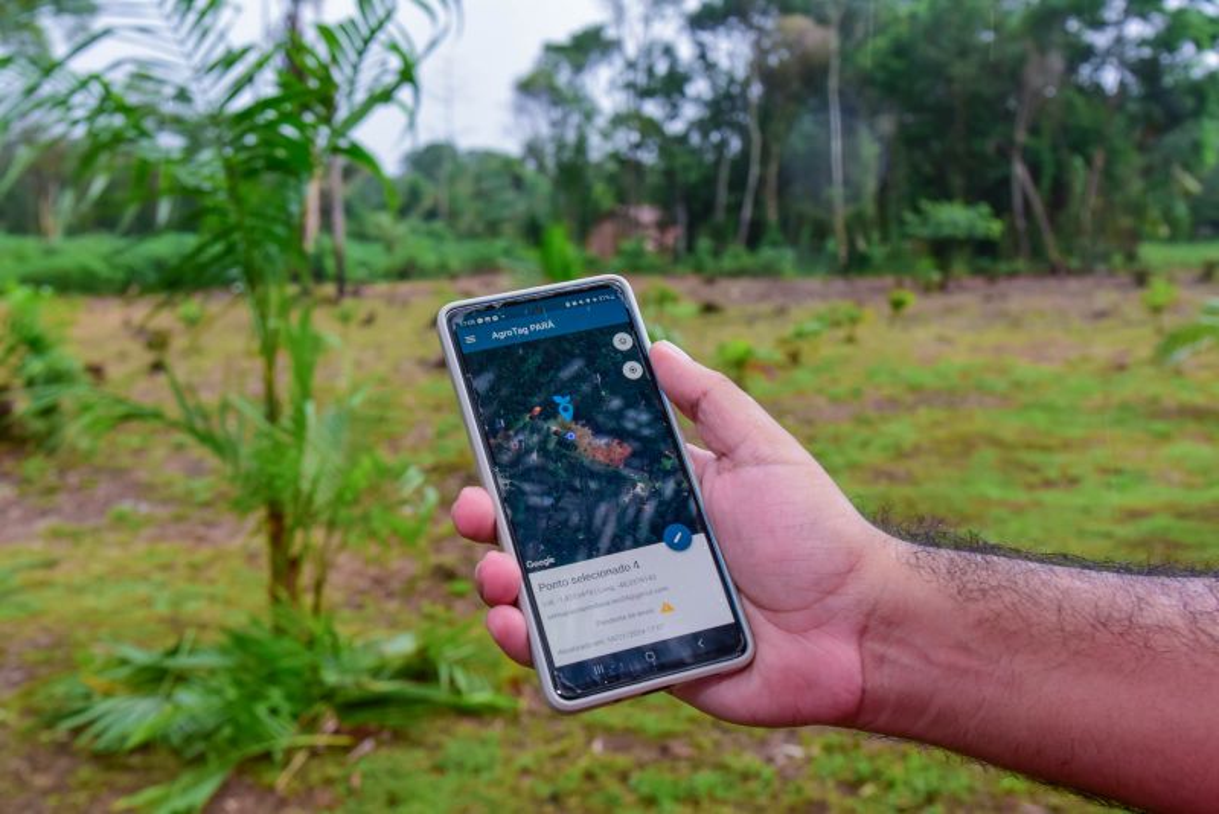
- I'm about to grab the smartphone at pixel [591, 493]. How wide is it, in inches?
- 2.9 inches
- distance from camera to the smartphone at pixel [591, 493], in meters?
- 0.615 meters
